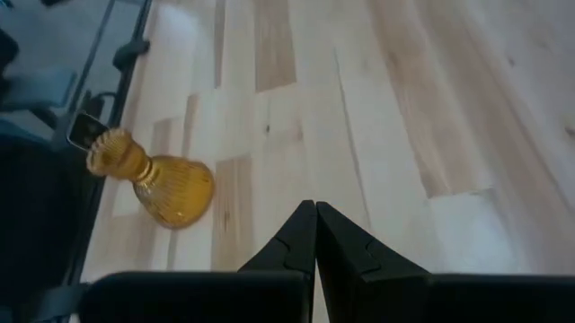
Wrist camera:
Q1. how far apart point (131, 203) and point (278, 37)
(Unit: inches) Reply in plain English.
A1. Just about 9.5 inches.

Q2. How far is point (441, 109) from me, looking through this camera (inches)? Reply in plain English.
A2. It's roughly 9.4 inches from the lens.

Q3. Looking at this photo, what's the depth of point (441, 243) (inches)? Reply in plain English.
A3. Maybe 7.7 inches.

Q4. From where this photo was taken, how far away is point (57, 52) (inches)? Reply in plain English.
A4. Close to 19.3 inches.

